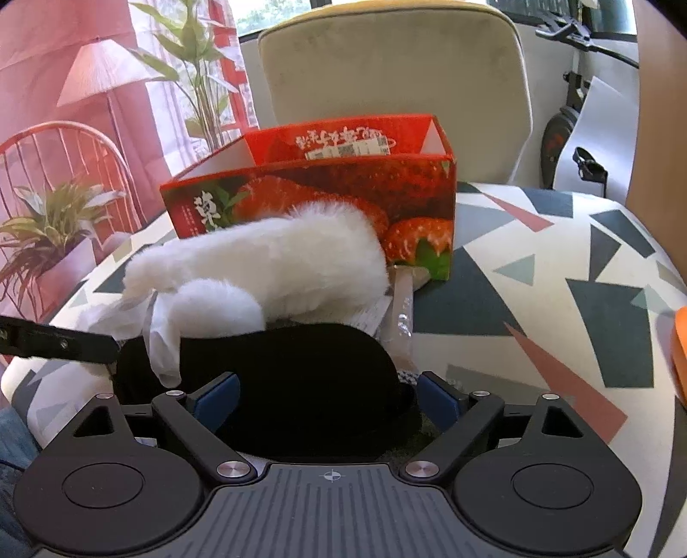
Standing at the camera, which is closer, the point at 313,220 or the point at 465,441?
the point at 465,441

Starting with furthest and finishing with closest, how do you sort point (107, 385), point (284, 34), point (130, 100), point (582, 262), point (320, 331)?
point (130, 100)
point (284, 34)
point (582, 262)
point (107, 385)
point (320, 331)

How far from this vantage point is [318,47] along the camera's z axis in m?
0.360

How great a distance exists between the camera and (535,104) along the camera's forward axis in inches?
46.90

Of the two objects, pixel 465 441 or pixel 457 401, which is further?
pixel 457 401

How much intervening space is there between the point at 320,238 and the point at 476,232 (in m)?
0.243

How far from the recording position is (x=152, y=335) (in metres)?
0.195

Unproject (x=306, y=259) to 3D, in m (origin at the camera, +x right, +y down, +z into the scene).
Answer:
(-0.016, -0.028, 0.224)

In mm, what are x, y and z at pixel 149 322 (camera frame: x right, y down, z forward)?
(-130, 17, 205)

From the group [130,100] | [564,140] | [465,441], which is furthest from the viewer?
[564,140]

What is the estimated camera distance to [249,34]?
1309mm

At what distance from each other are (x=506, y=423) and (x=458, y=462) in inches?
1.18

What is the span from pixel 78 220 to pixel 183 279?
17.36 inches

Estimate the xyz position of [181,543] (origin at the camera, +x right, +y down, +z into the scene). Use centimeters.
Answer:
(-2.3, 3.8, 3.5)

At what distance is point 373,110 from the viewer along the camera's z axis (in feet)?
1.429

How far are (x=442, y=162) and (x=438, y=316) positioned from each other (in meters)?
0.134

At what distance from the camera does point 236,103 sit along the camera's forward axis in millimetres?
789

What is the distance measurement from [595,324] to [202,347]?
33.5cm

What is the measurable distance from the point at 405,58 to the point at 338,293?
0.369 m

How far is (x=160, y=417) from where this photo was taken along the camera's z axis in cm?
7.3

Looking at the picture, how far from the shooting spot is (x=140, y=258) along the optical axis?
0.790 feet

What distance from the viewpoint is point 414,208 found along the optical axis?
10.38 inches

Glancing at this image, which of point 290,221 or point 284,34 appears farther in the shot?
point 284,34
